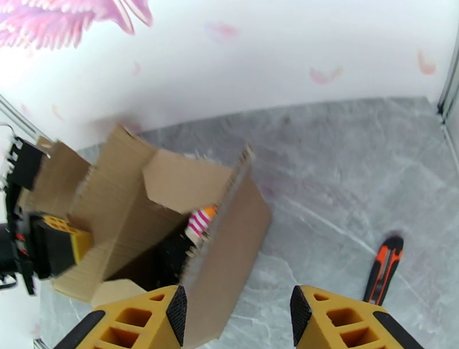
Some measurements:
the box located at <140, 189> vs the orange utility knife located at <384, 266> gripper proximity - the box
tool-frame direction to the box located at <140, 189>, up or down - down
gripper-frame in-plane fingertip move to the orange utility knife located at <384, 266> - right by 0.216 m / down by 0.164 m
